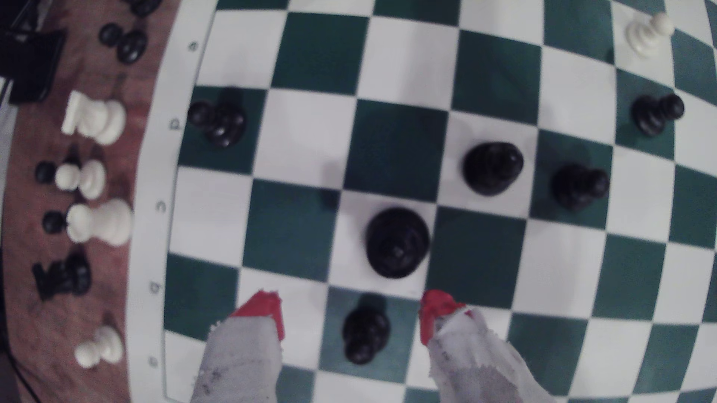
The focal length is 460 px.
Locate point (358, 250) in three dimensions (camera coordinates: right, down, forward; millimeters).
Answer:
(-7, 15, 179)

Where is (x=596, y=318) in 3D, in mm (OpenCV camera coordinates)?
(95, 47, 173)

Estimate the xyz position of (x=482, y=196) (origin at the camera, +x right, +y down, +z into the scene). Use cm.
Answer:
(4.1, -0.6, 17.6)

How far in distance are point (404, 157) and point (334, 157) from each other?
0.090 ft

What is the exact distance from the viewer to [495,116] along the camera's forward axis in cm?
17.6

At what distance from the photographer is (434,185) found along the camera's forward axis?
17.7 centimetres

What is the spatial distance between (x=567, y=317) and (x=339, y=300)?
9.5cm

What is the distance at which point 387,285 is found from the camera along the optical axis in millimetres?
178

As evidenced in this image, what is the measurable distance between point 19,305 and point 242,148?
0.189m

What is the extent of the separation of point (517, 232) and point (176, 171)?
14.5cm

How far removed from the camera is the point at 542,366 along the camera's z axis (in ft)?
0.571

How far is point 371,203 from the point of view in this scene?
0.178 meters

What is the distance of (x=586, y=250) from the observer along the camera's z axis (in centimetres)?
17.4

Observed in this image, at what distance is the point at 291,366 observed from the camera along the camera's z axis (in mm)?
180

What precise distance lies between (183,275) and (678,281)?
0.228 meters

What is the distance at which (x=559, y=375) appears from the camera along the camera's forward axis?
0.174 m

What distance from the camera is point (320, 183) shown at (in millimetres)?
180

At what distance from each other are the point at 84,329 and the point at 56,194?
0.242 feet
